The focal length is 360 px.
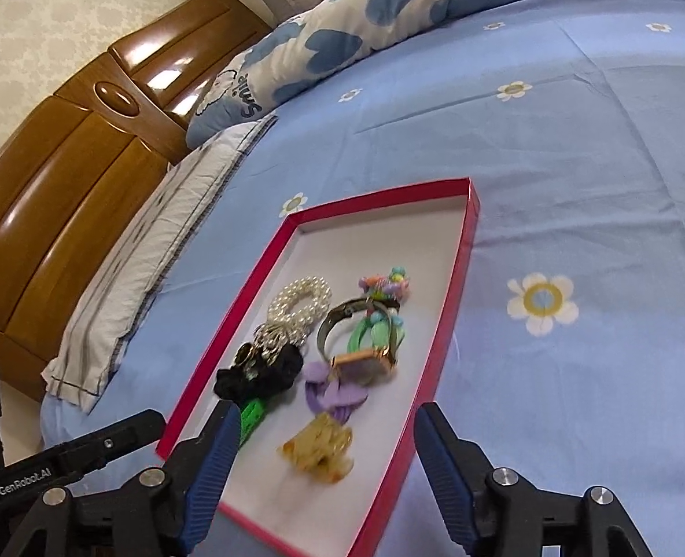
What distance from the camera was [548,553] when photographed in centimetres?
10.4

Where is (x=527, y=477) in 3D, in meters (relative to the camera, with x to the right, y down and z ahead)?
(0.092, 0.093, 0.137)

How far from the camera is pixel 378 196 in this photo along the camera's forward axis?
0.329 metres

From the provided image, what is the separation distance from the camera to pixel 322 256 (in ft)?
1.163

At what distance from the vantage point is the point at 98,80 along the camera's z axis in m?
0.839

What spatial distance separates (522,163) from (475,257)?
0.112 meters

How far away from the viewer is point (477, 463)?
0.078 m

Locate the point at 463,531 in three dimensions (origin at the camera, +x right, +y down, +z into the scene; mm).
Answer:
(29, 57, 63)

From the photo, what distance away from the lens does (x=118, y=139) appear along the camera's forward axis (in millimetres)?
890

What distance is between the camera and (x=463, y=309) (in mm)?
226

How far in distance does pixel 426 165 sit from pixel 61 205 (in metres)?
0.953

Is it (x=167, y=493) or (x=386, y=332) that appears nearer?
(x=167, y=493)

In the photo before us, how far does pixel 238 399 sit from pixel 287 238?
0.651 ft

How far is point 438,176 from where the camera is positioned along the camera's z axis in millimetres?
331

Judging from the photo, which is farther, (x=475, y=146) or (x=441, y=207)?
(x=475, y=146)

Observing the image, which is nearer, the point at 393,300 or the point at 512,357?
the point at 512,357

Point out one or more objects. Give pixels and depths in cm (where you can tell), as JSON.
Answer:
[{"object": "wooden headboard", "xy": [55, 196], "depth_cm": 73.8}, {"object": "gold bangle", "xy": [362, 341]}, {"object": "yellow clip", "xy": [319, 448], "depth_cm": 18.6}, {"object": "purple hair tie", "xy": [336, 396]}, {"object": "grey striped pillow", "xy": [154, 254], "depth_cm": 59.5}, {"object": "red-rimmed box lid", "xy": [455, 289], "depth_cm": 22.0}]

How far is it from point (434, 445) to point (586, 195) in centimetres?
23.2
